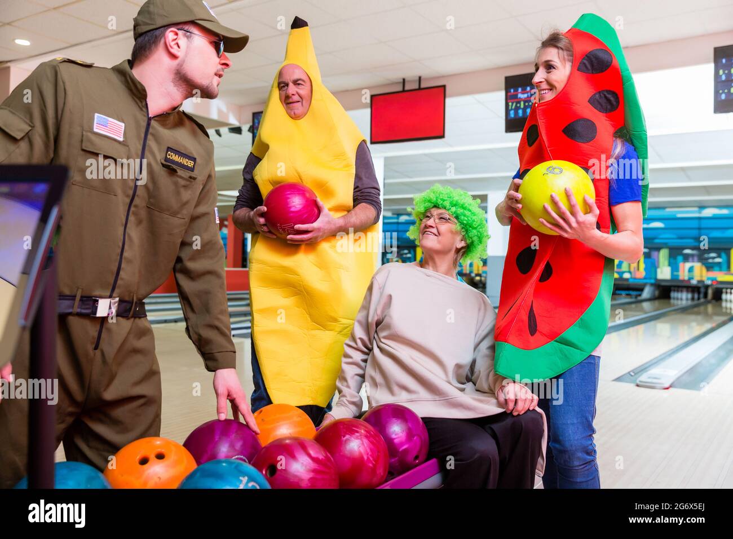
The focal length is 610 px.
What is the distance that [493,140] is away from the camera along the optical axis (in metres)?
8.44

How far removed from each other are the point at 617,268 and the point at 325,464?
18.4 meters

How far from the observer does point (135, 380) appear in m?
1.48

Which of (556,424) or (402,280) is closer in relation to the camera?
(556,424)

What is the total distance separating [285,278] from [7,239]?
1305 mm

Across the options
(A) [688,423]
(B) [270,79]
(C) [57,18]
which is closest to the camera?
(A) [688,423]

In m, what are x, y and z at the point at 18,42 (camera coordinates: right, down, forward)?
(-3.12, -2.04, 5.48)

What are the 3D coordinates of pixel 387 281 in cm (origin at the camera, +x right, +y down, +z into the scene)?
(7, 4, 202)

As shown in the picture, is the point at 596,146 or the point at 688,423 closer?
the point at 596,146

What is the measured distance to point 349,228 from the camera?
2035 millimetres

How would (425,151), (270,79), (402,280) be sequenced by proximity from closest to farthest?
1. (402,280)
2. (270,79)
3. (425,151)

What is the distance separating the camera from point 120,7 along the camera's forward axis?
462 centimetres

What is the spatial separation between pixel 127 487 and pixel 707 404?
431 centimetres

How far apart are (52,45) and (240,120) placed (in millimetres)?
2440

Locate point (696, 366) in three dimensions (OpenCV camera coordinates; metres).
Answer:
(3.22, 0.95, 5.99)

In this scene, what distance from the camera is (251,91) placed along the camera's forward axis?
689 centimetres

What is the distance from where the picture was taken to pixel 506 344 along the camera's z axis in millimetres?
1669

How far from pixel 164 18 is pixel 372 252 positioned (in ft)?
3.44

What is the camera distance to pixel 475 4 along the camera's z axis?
4.46m

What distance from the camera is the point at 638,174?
5.24 ft

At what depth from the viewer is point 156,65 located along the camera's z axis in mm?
1428

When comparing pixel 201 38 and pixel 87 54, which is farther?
pixel 87 54

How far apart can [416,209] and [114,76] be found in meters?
1.18
